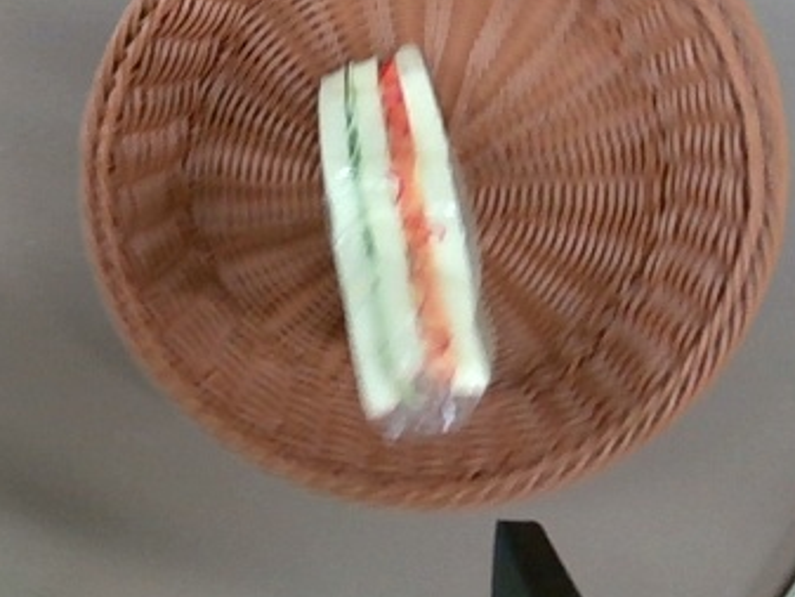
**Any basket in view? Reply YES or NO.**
YES

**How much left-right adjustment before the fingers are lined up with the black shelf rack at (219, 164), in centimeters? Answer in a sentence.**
I can't answer that: there isn't a black shelf rack in the photo.

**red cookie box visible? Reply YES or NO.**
NO

